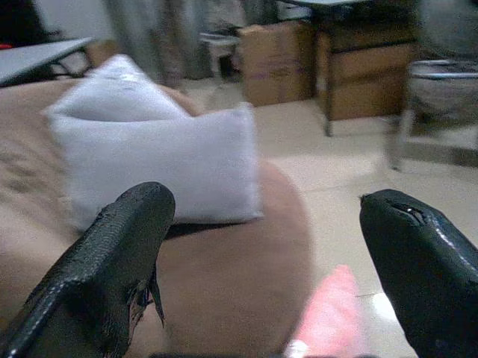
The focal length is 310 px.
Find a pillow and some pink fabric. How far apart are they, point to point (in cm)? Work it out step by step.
Pillow: pixel (203, 156), depth ≈ 60.9 cm
Pink fabric: pixel (329, 328), depth ≈ 52.2 cm
Offset in the image plane ≈ 37.7 cm
Depth offset = 60.9 - 52.2 = 8.7 cm
Distance = sqrt(offset in the image plane^2 + depth offset^2) = sqrt(37.7^2 + 8.7^2) = 38.7 cm
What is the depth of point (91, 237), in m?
0.067
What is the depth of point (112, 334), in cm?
6.6
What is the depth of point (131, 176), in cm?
58.9
